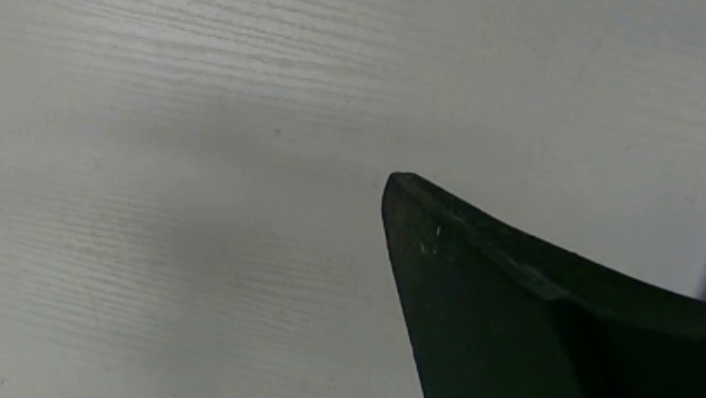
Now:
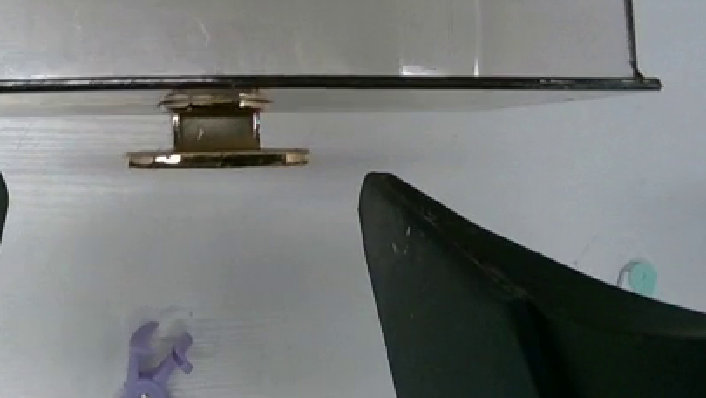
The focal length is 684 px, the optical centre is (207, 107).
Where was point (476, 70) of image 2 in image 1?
out of view
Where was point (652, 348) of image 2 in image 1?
on the gripper
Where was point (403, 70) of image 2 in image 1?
out of view
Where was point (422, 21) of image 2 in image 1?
out of view
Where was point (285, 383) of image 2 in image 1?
out of view
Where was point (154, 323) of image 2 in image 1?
out of view
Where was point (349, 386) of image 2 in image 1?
out of view
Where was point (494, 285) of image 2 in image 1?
on the gripper
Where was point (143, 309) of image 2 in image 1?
out of view
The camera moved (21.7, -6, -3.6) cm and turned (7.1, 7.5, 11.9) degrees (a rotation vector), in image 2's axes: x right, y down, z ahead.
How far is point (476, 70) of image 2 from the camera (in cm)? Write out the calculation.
In image 1: out of view, so can't triangulate
Depth ≈ 35.6 cm
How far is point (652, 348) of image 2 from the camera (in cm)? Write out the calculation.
In image 1: it moves with the camera, so can't triangulate
Depth ≈ 5.3 cm
